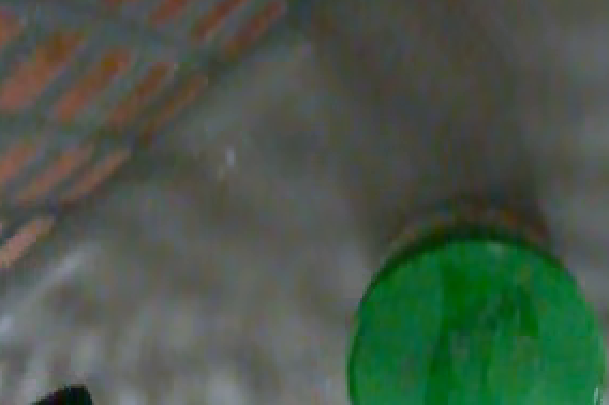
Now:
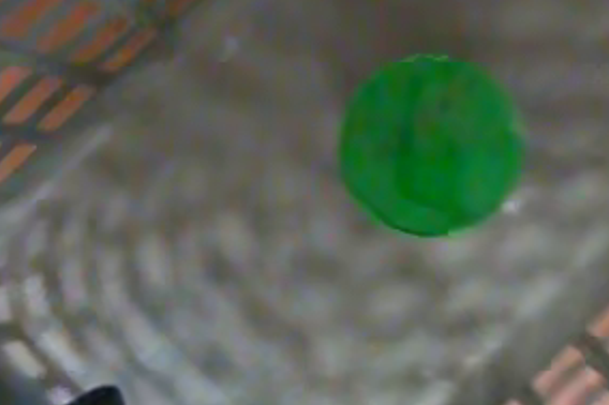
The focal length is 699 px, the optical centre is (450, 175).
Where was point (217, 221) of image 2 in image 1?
[208, 377]
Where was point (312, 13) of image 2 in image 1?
[331, 124]
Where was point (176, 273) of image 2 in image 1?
out of view
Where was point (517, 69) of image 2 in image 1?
[593, 202]
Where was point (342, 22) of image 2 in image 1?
[369, 135]
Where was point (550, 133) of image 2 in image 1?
out of view
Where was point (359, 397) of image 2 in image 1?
out of view
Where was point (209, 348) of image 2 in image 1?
out of view
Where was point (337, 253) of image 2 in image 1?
out of view
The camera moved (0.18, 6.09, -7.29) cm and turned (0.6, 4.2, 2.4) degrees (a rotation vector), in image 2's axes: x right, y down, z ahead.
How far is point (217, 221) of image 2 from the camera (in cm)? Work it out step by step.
Same point in image 1: (208, 377)
Lens distortion: small
Corrected for the turn = (208, 377) rotated by (-0.6, -4.2, -2.4) degrees = (157, 402)
Parallax in y = 402 - 221 = 181 px
Pixels from centre = 402 - 175 = 227 px
Depth = (focal length * move down - pixels from centre * move ahead) / parallax = (699 * 6.09 - 227 * (-7.29)) / 181 = (4256.91 - (-1654.83)) / 181 = 5911.74 / 181 = 32.7 cm
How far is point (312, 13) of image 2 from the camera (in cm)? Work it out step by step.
Same point in image 1: (331, 124)
Lens distortion: small
Corrected for the turn = (331, 124) rotated by (-0.6, -4.2, -2.4) degrees = (276, 137)
Parallax in y = 137 - 13 = 124 px
Pixels from centre = 137 - 175 = -38 px
Depth = (focal length * move down - pixels from centre * move ahead) / parallax = (699 * 6.09 - (-38) * (-7.29)) / 124 = (4256.91 - 277.02) / 124 = 3979.89 / 124 = 32.1 cm
